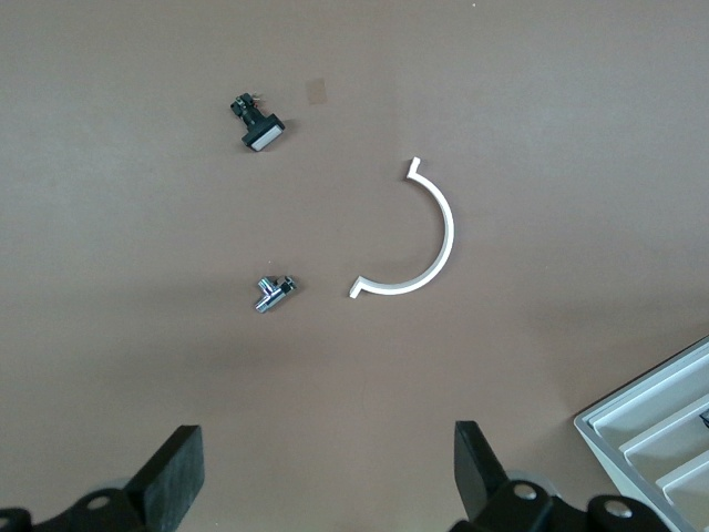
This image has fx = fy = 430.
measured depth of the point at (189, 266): 57.3 cm
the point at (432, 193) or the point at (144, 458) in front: The point at (432, 193)
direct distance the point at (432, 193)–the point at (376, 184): 7.3 cm
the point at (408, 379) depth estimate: 59.9 cm
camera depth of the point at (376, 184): 55.2 cm
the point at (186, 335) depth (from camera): 59.0 cm
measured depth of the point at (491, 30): 51.7 cm
